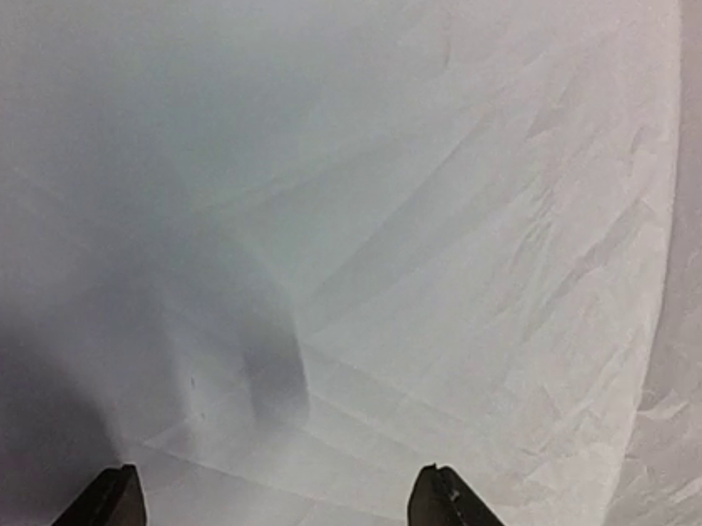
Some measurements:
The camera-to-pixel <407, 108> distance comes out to 0.13 m.
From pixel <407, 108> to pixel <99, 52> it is 0.07 m.
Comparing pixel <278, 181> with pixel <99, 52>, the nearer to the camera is pixel <99, 52>.
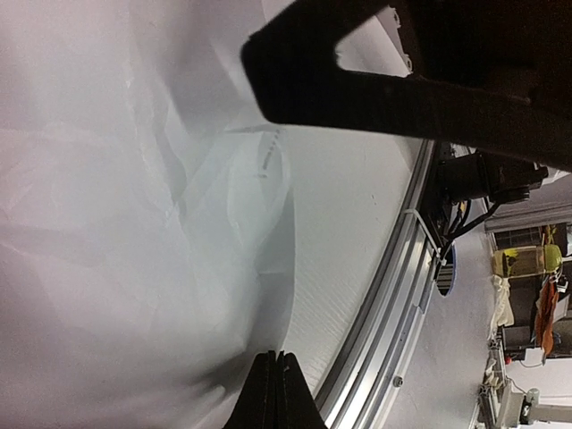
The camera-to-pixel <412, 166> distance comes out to 0.37 m.
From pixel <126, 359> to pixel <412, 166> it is 0.37 m.
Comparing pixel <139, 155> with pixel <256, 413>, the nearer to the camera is pixel <256, 413>.
